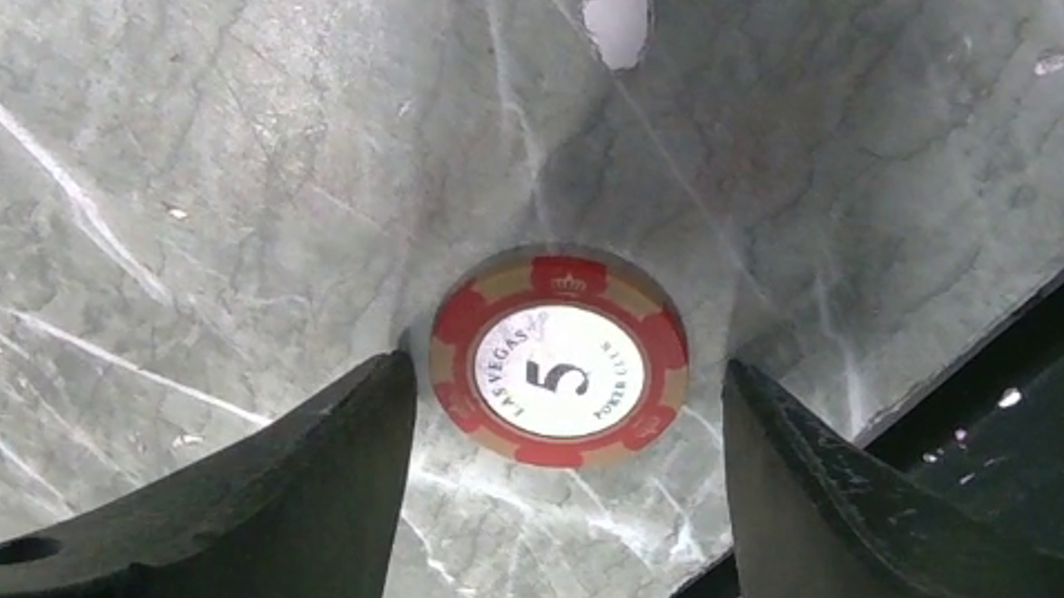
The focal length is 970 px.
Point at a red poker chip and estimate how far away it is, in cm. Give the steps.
Position in the image: (556, 338)
Edges: (429, 361), (685, 361)
Size in the image = 685 - 429 = 256 px
Real size ≈ 3.9 cm
Depth = focal length × real size / size in the image = 970 × 3.9 / 256 = 14.8 cm
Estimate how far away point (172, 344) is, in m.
0.152
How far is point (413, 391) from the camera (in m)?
0.147
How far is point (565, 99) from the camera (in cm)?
12.7
